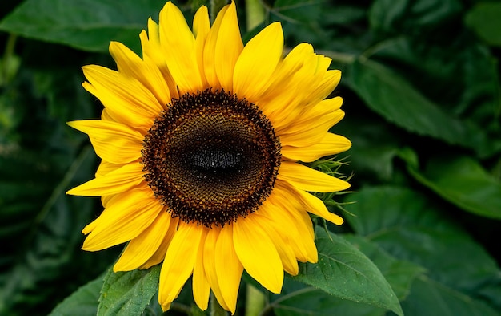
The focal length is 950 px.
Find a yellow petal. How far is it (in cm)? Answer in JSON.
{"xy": [228, 267], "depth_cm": 48.4}
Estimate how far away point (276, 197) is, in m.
0.496
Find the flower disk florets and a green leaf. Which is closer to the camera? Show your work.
Flower disk florets: pixel (210, 158), depth ≈ 49.6 cm
Green leaf: pixel (406, 104), depth ≈ 72.5 cm
Comparison: 49.6 < 72.5
Closer: flower disk florets
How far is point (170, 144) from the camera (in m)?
0.496
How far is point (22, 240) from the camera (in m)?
0.728
